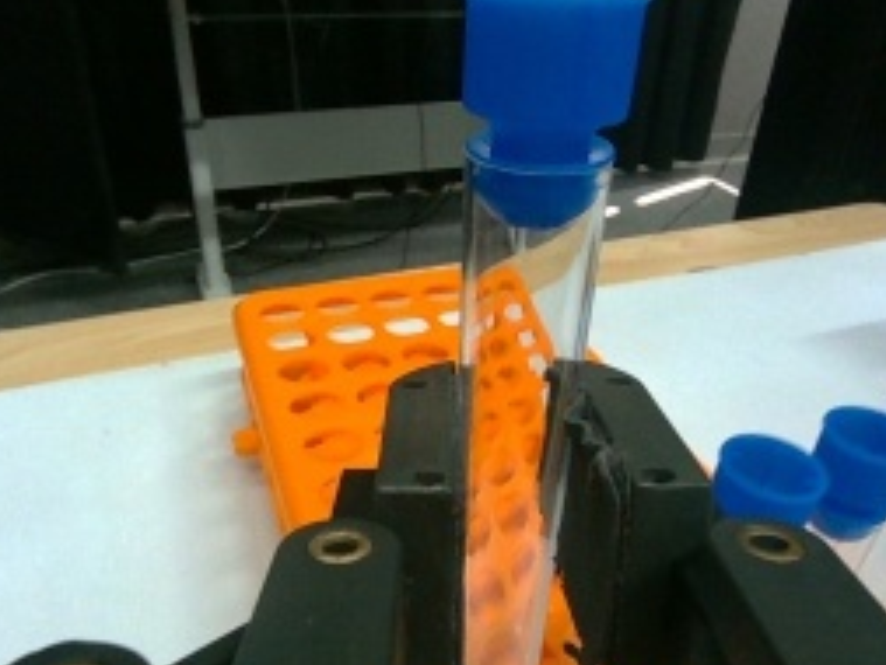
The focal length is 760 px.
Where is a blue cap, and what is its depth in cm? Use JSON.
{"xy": [873, 446], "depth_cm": 12.8}
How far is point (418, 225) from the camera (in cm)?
212.8
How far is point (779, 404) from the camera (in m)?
0.348
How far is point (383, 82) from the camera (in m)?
2.000
